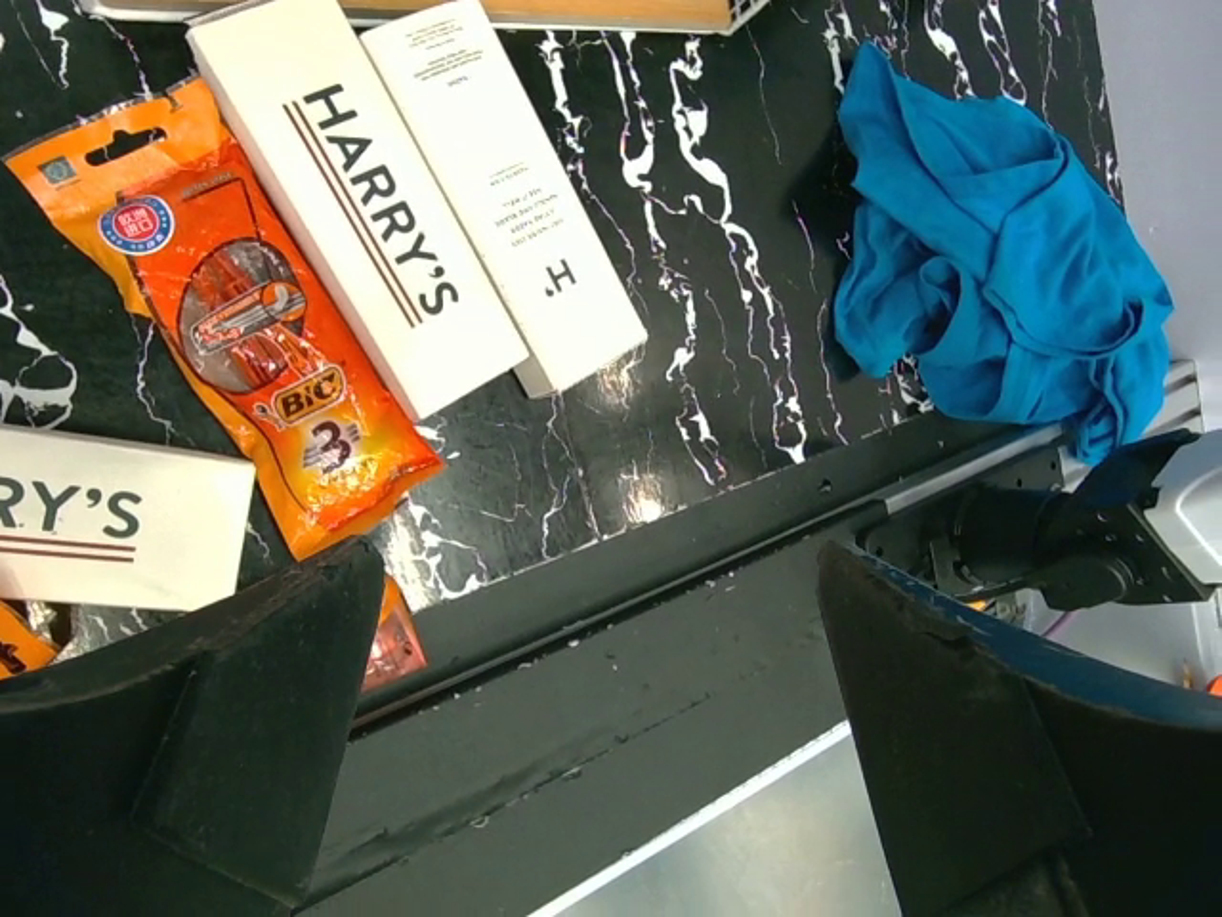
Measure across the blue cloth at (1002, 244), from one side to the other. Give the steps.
Actual size: about 17.7 cm
Edge pixels: (937, 405), (1049, 129)
Size in pixels = sqrt((1049 - 937)^2 + (405 - 129)^2) = 298 px
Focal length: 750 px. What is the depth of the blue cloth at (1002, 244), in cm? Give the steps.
Depth = focal length * actual size / size in pixels = 750 * 17.7 / 298 = 44.5 cm
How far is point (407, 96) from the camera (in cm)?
30.2
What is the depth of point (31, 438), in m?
0.25
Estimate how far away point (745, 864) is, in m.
0.42
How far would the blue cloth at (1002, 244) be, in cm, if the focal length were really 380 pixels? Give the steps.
Depth = focal length * actual size / size in pixels = 380 * 17.7 / 298 = 22.6 cm
